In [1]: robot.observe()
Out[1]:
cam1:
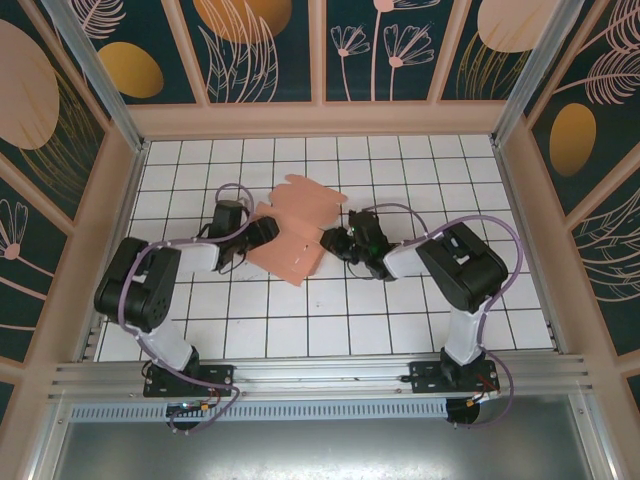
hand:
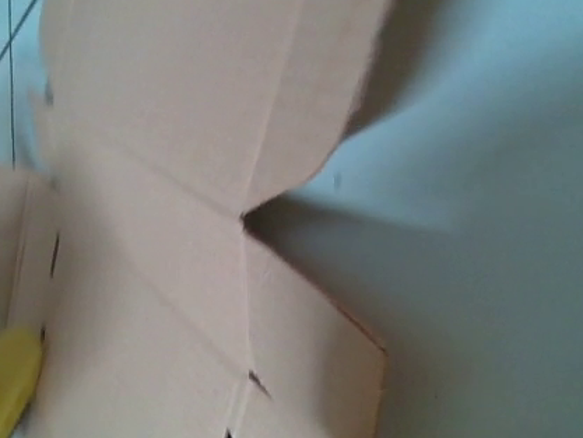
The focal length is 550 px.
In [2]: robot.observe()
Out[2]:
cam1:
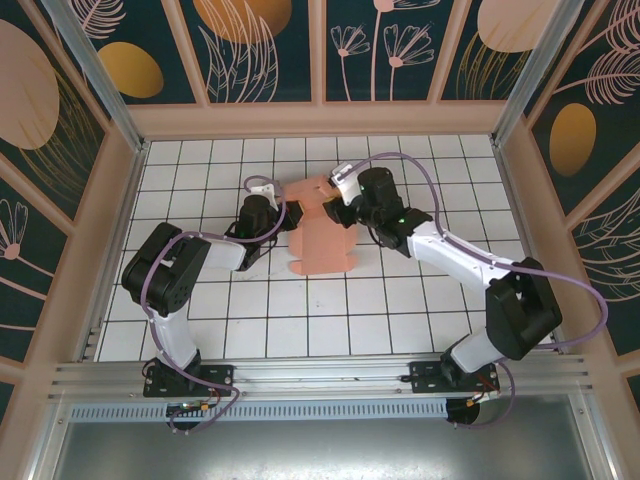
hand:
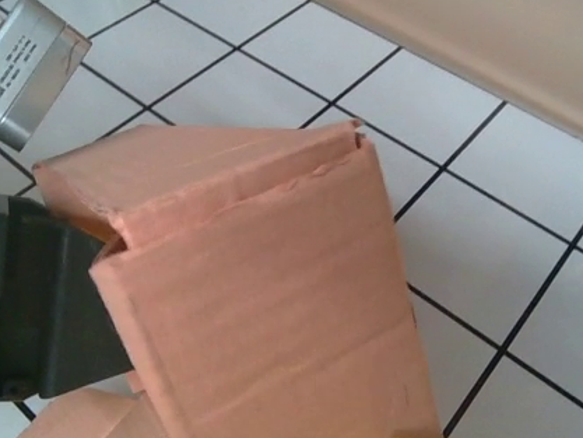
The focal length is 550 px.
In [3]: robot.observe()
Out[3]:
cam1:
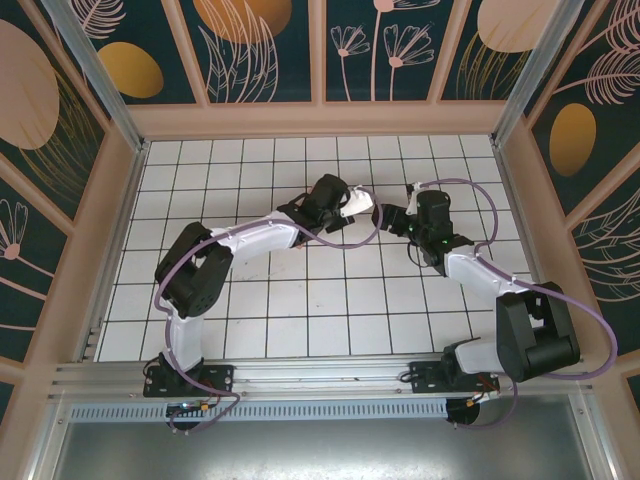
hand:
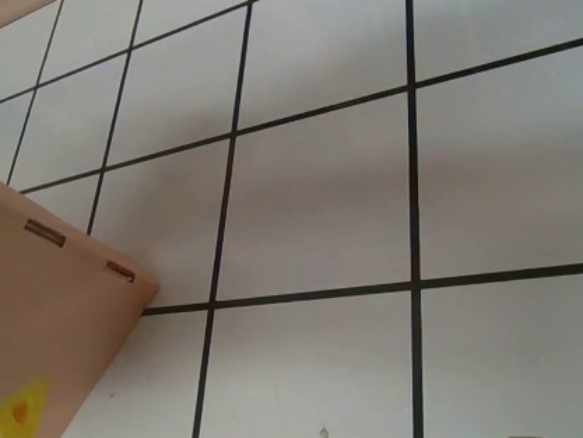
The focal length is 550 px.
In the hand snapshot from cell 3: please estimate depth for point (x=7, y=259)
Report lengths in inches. 8.6 inches
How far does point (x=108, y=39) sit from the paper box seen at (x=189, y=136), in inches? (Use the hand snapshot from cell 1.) 2.9 inches
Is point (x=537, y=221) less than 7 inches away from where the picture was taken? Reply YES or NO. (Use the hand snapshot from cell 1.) YES
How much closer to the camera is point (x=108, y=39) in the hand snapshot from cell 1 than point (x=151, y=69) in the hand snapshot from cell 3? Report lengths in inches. 6.9 inches
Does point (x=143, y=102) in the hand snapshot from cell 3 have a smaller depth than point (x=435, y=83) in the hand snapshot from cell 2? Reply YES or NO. YES
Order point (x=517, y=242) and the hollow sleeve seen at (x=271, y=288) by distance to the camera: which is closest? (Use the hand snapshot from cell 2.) the hollow sleeve seen at (x=271, y=288)
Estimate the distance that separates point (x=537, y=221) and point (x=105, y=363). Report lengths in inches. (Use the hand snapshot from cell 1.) 6.5 inches
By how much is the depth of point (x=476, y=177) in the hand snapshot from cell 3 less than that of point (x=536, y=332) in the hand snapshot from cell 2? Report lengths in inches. 3.6 inches
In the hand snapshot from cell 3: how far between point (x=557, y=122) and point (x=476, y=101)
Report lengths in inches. 1.4 inches
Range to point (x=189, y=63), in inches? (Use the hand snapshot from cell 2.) 18.0 inches
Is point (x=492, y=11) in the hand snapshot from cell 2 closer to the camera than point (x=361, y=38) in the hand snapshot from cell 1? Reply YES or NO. NO
